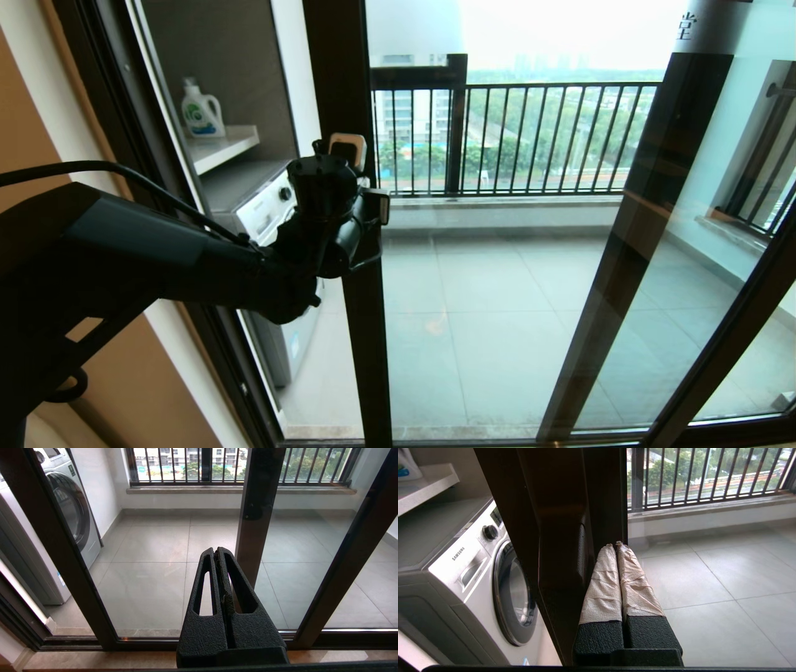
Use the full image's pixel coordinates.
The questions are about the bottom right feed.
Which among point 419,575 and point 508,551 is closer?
point 419,575

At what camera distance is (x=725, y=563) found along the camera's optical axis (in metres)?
1.674

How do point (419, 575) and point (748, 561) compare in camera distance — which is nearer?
point (419, 575)

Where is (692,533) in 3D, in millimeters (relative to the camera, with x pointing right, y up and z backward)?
(946, 301, -1992)

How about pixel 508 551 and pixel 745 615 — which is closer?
pixel 508 551

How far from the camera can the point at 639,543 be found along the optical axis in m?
1.955

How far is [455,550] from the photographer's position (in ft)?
1.876

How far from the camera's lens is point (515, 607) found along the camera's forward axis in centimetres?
92.3

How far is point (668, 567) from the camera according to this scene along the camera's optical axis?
1.690 meters

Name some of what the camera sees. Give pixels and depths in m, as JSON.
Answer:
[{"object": "white front-loading washing machine", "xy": [475, 572], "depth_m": 0.621}]

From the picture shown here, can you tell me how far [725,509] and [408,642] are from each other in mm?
2305

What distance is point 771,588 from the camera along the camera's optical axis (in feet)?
4.727

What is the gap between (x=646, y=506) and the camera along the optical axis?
1.982 m

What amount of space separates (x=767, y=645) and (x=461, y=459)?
1863 mm

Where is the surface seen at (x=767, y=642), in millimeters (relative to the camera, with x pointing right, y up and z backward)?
(980, -449, -1148)

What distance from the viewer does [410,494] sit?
2.062ft

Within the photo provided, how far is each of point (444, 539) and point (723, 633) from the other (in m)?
1.457

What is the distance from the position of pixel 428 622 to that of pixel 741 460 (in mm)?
2393
